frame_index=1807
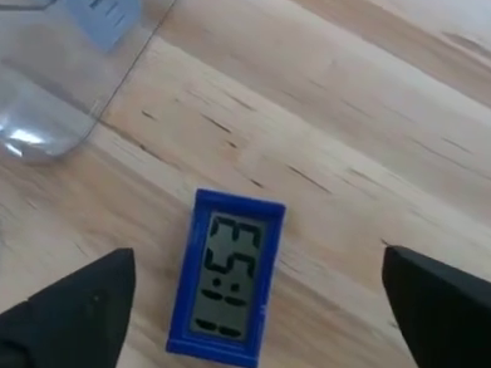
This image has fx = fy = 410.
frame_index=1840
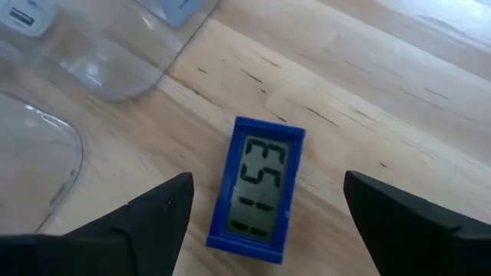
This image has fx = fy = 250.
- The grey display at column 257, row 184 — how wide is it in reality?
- 2 cm
